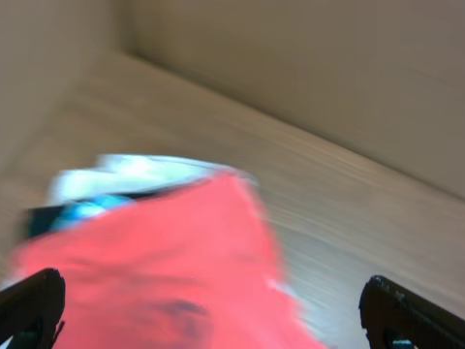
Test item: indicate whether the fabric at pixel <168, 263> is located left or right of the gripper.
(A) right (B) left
(B) left
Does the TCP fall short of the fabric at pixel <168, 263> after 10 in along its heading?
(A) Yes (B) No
(B) No
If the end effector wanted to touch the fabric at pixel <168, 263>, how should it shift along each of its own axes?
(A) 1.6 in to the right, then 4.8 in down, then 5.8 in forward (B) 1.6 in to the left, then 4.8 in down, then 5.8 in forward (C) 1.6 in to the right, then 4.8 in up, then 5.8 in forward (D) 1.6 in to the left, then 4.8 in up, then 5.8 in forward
(B) 1.6 in to the left, then 4.8 in down, then 5.8 in forward
